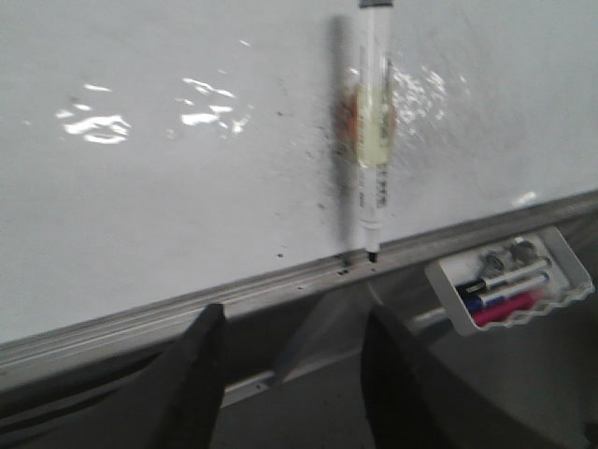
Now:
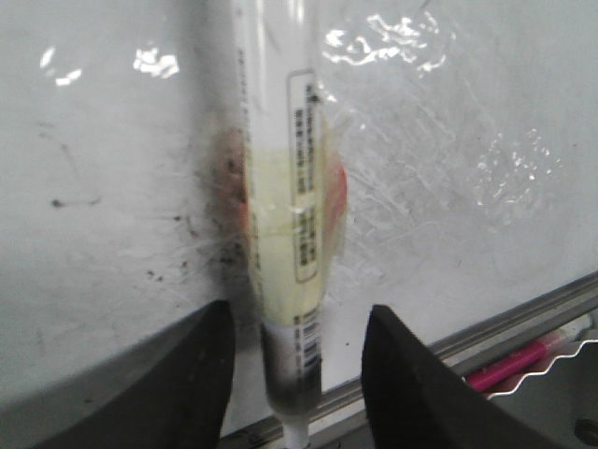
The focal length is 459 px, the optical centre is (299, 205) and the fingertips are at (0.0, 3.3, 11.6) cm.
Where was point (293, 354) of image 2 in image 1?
[375, 185]
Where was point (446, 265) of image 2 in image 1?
[447, 177]
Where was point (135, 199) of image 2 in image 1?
[306, 116]
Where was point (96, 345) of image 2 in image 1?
[284, 184]
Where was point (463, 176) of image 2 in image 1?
[454, 124]
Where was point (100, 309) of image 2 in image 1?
[288, 166]
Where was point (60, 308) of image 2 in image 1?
[274, 163]
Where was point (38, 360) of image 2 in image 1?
[263, 186]
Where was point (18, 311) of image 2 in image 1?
[260, 160]
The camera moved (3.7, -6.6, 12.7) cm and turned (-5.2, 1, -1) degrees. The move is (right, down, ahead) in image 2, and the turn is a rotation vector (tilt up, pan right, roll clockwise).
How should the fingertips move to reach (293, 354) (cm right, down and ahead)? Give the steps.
Match in image 1: (375, 185)
Lens distortion: small
Corrected for the turn = (375, 185) rotated by (5.2, -1, 1) degrees = (368, 144)
Shift in y = 144 - 354 = -210 px
Pixels from centre = 144 - 205 = -61 px
Depth = (focal length * move down - pixels from centre * move ahead) / shift = (459 * (-6.6) - (-61) * 12.7) / (-210) = (-3029.4 - (-774.7)) / (-210) = -2254.7 / (-210) = 10.7 cm
Right of the camera = (x - centre x) * depth / focal length = (293 - 299) * 10.7 / 459 = -0.1 cm
Down from the camera = (y - centre y) * depth / focal length = (354 - 205) * 10.7 / 459 = 3.5 cm
From the fingertips = (right, down, depth) - fingertips = (-0.1, 3.5, 10.7) - (0.0, 3.3, 11.6) = (-0.1, 0.2, -0.9) cm
If I closed now, would that point be between the fingertips? yes
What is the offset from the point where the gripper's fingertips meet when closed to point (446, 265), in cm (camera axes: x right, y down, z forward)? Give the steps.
Match in image 1: (447, 177)
Lens distortion: small
Corrected for the turn = (447, 177) rotated by (5.2, -1, 1) degrees = (440, 138)
Shift in y = 138 - 265 = -127 px
Pixels from centre = 138 - 205 = -67 px
Depth = (focal length * move down - pixels from centre * move ahead) / shift = (459 * (-6.6) - (-67) * 12.7) / (-127) = (-3029.4 - (-850.9)) / (-127) = -2178.5 / (-127) = 17.2 cm
Right of the camera = (x - centre x) * depth / focal length = (446 - 299) * 17.2 / 459 = 5.5 cm
Down from the camera = (y - centre y) * depth / focal length = (265 - 205) * 17.2 / 459 = 2.2 cm
From the fingertips = (right, down, depth) - fingertips = (5.5, 2.2, 17.2) - (0.0, 3.3, 11.6) = (5.5, -1.1, 5.6) cm
If I closed now, would that point be between the fingertips? no
